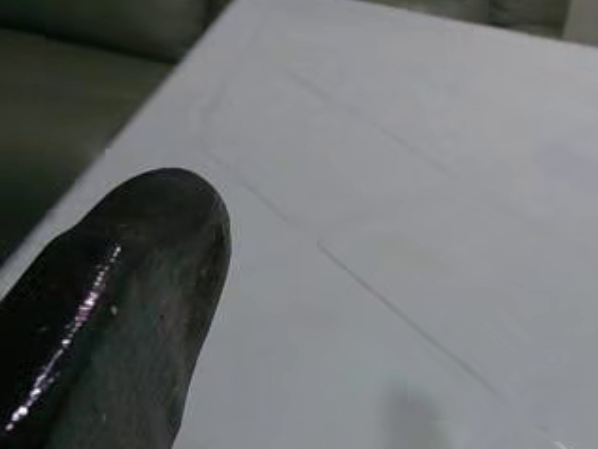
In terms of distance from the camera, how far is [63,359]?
2.63 inches

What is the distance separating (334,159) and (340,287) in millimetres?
122

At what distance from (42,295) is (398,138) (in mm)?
381

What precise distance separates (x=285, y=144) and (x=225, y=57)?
0.14 meters

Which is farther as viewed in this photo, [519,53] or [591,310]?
[519,53]

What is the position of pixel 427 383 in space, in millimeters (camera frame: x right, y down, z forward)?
(43, 52, 252)

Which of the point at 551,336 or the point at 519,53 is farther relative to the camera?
the point at 519,53

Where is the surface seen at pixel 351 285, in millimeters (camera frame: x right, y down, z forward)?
(21, 23, 296)

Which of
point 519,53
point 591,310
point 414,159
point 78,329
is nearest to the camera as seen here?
point 78,329

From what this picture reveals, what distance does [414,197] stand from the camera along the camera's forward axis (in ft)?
1.23

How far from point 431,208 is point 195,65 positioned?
209mm

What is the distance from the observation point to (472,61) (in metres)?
0.63

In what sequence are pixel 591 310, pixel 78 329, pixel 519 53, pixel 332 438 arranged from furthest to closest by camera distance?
1. pixel 519 53
2. pixel 591 310
3. pixel 332 438
4. pixel 78 329

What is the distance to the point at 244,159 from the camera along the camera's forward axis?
38.3cm

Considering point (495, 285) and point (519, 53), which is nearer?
point (495, 285)

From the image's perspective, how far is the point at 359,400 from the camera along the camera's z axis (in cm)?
24.1

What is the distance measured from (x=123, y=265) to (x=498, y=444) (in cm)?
18.3

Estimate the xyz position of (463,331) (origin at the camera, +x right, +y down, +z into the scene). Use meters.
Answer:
(0.061, 0.039, 0.280)

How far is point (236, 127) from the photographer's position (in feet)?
1.37

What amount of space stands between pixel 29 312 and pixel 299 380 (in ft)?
0.59

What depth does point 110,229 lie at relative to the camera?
3.24 inches

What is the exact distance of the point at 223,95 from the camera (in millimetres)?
459

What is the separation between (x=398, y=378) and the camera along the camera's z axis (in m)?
0.25
